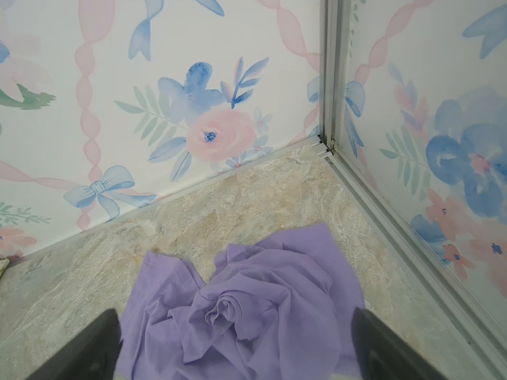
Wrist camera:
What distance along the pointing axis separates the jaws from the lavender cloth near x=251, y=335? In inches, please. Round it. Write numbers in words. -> Five inches
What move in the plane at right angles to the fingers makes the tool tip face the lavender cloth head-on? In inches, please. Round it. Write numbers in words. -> Right: one inch, then down: eight inches
